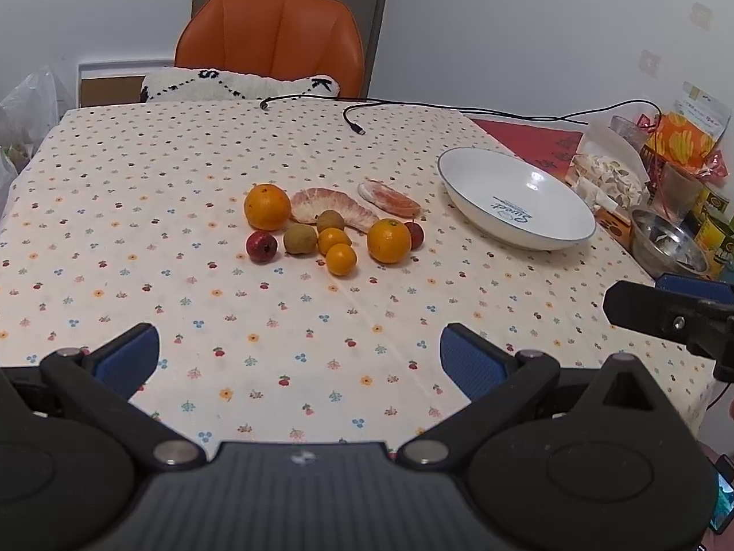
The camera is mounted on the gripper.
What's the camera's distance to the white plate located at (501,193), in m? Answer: About 0.501 m
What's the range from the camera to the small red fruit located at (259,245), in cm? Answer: About 33.4 cm
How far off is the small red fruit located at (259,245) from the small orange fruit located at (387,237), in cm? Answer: About 10.5 cm
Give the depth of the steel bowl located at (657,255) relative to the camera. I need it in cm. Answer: About 37.6 cm
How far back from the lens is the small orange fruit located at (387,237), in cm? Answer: About 35.1 cm
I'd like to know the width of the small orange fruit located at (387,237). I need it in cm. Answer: About 3.8 cm
